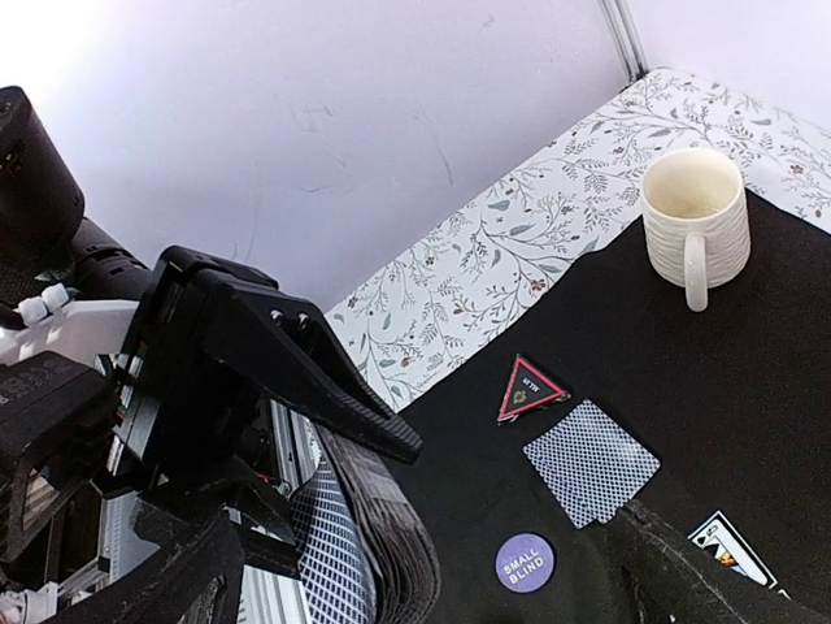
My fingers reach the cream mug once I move 0.256 m right, 0.031 m up and 0.294 m forward.
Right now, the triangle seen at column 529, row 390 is 0.297 m from the gripper tips.
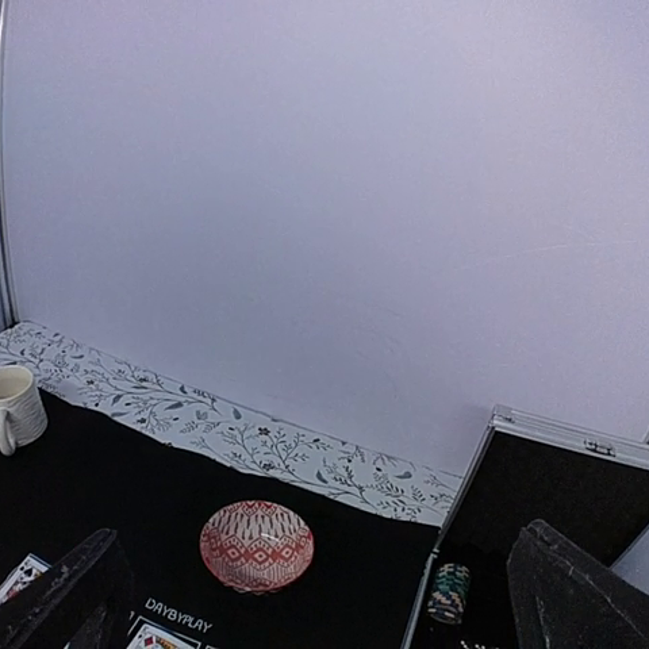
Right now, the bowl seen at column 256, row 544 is 0.434 m from the gripper tips.
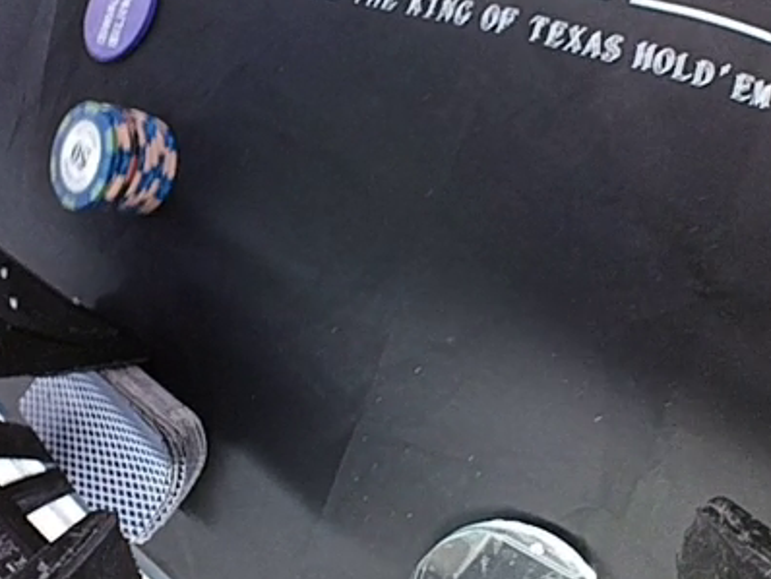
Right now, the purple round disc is 0.258 m from the gripper tips.
